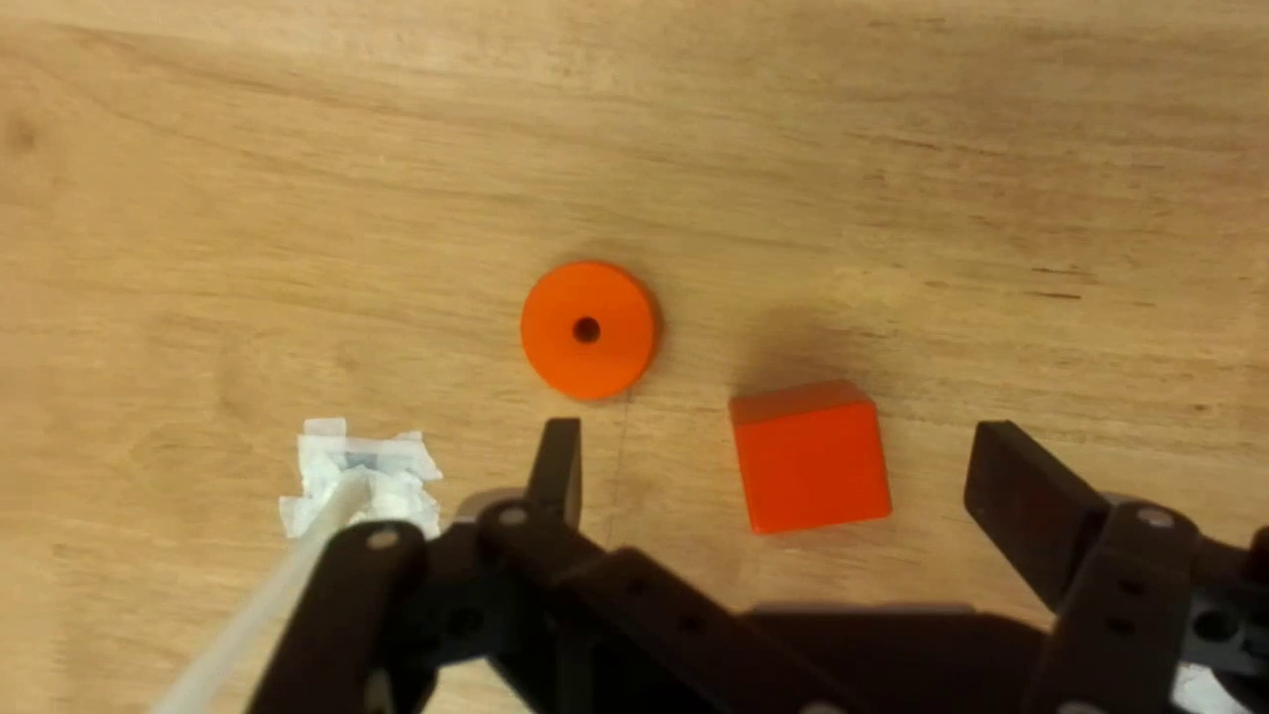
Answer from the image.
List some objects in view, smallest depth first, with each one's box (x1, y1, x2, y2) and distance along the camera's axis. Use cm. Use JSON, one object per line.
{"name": "red cube", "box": [730, 380, 892, 534], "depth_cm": 16.9}
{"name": "orange round disc", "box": [520, 262, 658, 400], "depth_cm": 19.7}

